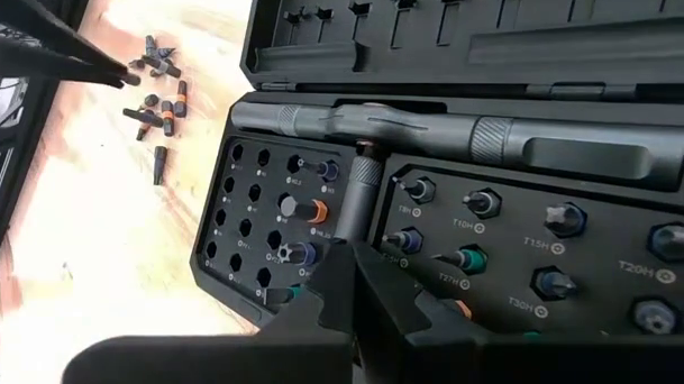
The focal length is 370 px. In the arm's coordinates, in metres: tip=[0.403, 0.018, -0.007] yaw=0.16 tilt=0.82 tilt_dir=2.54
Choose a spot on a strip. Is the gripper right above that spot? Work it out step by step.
Strip: at (361, 222)
Going straight down, the gripper lands at: (372, 258)
Offset right in the image ~ -0.003 m
Offset up in the image ~ 0.012 m
Image right, in the arm's axes = (cos(yaw), sin(yaw)) = (cos(0.16), sin(0.16)) = (0.987, 0.159)
Image up, in the arm's axes = (-sin(yaw), cos(yaw)) = (-0.159, 0.987)
Move = offset right * image right + offset up * image up = -0.003 * (0.987, 0.159) + 0.012 * (-0.159, 0.987) = (-0.005, 0.011) m
Target = tip + move = (0.403, 0.018) + (-0.005, 0.011) = (0.398, 0.029) m
Distance to move = sqrt((-0.005)**2 + 0.011**2) = 0.012 m
Lined up (within 0.02 m)? 0.012 < 0.02, so yes
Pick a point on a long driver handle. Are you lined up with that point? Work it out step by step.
Long driver handle: at (472, 135)
Going straight down, the gripper lands at: (372, 258)
Offset right in the image ~ 0.033 m
Offset up in the image ~ 0.033 m
Image right, in the arm's axes = (cos(yaw), sin(yaw)) = (cos(0.16), sin(0.16)) = (0.987, 0.159)
Image up, in the arm's axes = (-sin(yaw), cos(yaw)) = (-0.159, 0.987)
Move = offset right * image right + offset up * image up = 0.033 * (0.987, 0.159) + 0.033 * (-0.159, 0.987) = (0.027, 0.038) m
Target = tip + move = (0.403, 0.018) + (0.027, 0.038) = (0.430, 0.056) m
Distance to move = sqrt(0.027**2 + 0.038**2) = 0.047 m
Lined up (within 0.02 m)? 0.047 >= 0.02, so no
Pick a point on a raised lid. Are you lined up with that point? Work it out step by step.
Raised lid: at (437, 26)
Going straight down, the gripper lands at: (372, 258)
Offset right in the image ~ 0.022 m
Offset up in the image ~ 0.075 m
Image right, in the arm's axes = (cos(yaw), sin(yaw)) = (cos(0.16), sin(0.16)) = (0.987, 0.159)
Image up, in the arm's axes = (-sin(yaw), cos(yaw)) = (-0.159, 0.987)
Move = offset right * image right + offset up * image up = 0.022 * (0.987, 0.159) + 0.075 * (-0.159, 0.987) = (0.010, 0.078) m
Target = tip + move = (0.403, 0.018) + (0.010, 0.078) = (0.413, 0.096) m
Distance to move = sqrt(0.010**2 + 0.078**2) = 0.079 m
Lined up (within 0.02 m)? 0.079 >= 0.02, so no
